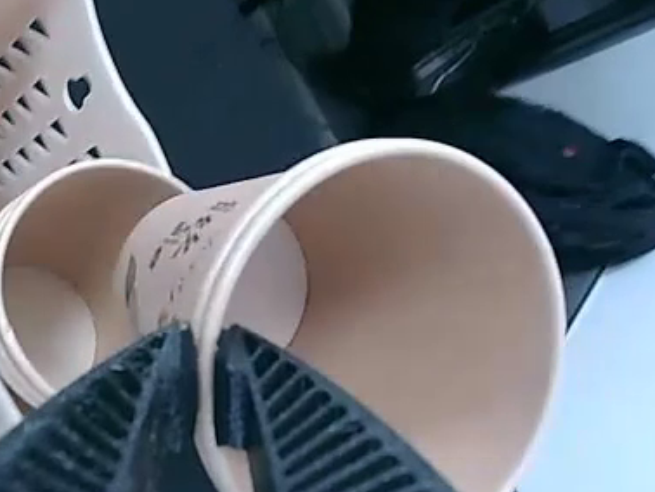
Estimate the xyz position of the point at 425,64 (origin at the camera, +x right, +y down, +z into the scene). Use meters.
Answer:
(0.125, -0.232, 1.016)

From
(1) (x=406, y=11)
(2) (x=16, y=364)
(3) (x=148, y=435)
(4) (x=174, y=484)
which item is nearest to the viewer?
(3) (x=148, y=435)

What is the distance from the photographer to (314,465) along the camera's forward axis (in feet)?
0.325

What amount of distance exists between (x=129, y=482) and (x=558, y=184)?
0.932 metres

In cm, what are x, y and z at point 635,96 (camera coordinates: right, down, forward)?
(40.0, -19.6, 106.4)

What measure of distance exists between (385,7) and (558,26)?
31.5 centimetres

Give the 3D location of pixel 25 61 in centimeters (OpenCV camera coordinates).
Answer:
(-10.7, -6.5, 26.9)

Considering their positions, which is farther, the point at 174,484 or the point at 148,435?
the point at 174,484

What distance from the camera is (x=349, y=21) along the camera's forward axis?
95.9 centimetres

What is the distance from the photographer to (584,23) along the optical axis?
107.1 centimetres

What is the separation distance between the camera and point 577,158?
100.0cm

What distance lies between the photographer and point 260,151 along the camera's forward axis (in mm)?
459

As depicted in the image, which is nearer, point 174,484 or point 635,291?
point 174,484

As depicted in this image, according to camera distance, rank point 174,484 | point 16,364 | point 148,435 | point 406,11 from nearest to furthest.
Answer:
point 148,435, point 16,364, point 174,484, point 406,11

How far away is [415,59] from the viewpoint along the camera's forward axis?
0.980 meters

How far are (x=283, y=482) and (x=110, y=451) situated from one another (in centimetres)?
2.3

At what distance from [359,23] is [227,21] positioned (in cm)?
51.8

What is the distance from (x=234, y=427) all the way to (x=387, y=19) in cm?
86.5

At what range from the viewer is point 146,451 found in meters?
0.105

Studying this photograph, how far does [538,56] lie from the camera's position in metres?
1.119

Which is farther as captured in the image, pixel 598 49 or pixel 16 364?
pixel 598 49

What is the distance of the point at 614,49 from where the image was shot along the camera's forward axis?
1.075 m
